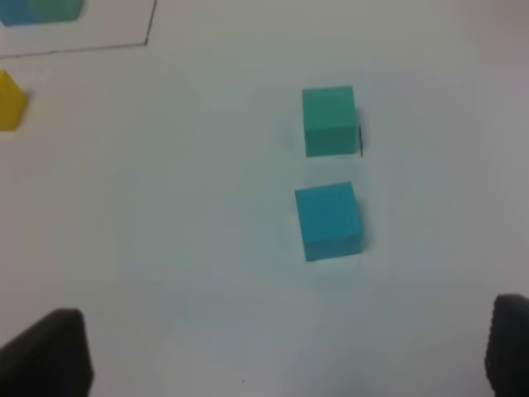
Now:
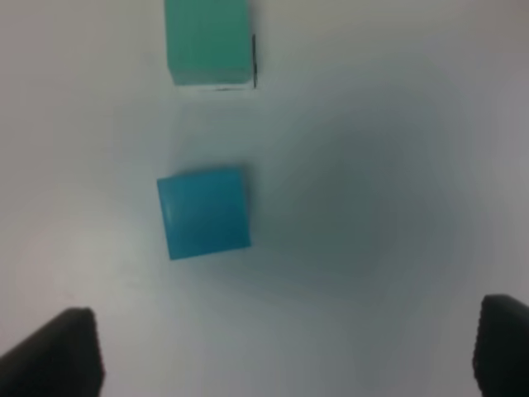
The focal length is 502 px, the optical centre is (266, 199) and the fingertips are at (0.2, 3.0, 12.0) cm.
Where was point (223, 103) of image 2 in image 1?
[339, 166]
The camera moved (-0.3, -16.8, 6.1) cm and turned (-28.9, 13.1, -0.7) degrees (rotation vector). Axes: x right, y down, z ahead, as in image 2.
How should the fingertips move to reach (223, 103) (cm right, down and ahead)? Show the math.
In image 1: (339, 166)
Lens distortion: small
Without the rotation = (339, 166) rotated by (28.9, -13.1, 0.7) degrees = (226, -122)
Parallax in y = -122 - 103 = -225 px
Pixels from centre = -122 - 199 = -321 px
Depth = (focal length * move down - pixels from centre * move ahead) / parallax = (502 * (-16.8) - (-321) * 6.1) / (-225) = (-8433.6 - (-1958.1)) / (-225) = -6475.5 / (-225) = 28.8 cm
Right of the camera = (x - centre x) * depth / focal length = (223 - 266) * 28.8 / 502 = -2.5 cm
Down from the camera = (y - centre y) * depth / focal length = (103 - 199) * 28.8 / 502 = -5.5 cm
From the fingertips = (right, down, depth) - fingertips = (-2.5, -5.5, 28.8) - (0.2, 3.0, 12.0) = (-2.7, -8.5, 16.8) cm
Would the fingertips close on that exact spot? no
